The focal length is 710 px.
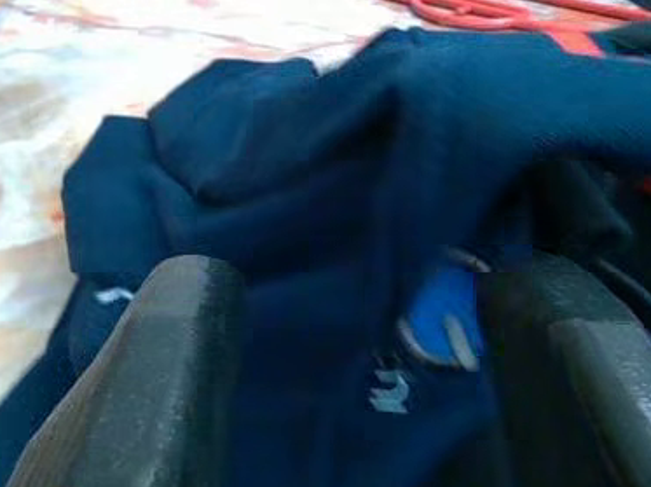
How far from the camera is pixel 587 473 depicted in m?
0.065

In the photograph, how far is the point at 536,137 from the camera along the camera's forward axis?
10.5 cm

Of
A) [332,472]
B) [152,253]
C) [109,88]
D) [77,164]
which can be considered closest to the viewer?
[332,472]

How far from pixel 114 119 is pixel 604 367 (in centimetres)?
24.3

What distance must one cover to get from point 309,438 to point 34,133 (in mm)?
277

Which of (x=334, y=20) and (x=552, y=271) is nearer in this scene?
(x=552, y=271)

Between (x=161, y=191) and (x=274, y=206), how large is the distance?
0.078m

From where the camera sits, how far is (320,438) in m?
0.156

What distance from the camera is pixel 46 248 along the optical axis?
285mm

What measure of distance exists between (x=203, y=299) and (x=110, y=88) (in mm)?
363

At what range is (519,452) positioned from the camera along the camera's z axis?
8.3 centimetres

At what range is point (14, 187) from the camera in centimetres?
32.2

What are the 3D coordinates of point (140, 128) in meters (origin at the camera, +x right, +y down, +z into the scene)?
(-0.070, -0.044, 0.268)

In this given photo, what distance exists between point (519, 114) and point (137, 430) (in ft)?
0.240

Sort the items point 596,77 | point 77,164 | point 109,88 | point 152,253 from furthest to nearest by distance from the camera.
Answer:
1. point 109,88
2. point 77,164
3. point 152,253
4. point 596,77

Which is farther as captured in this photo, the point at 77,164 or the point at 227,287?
the point at 77,164

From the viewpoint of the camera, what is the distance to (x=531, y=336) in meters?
0.080

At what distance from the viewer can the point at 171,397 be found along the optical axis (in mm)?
64

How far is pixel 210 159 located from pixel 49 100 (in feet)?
0.755

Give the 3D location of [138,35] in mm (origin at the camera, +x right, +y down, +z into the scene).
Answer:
(-131, -145, 492)

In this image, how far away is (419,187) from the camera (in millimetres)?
113

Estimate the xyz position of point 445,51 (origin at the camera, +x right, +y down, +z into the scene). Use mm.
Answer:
(19, -31, 114)

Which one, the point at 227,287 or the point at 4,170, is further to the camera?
the point at 4,170
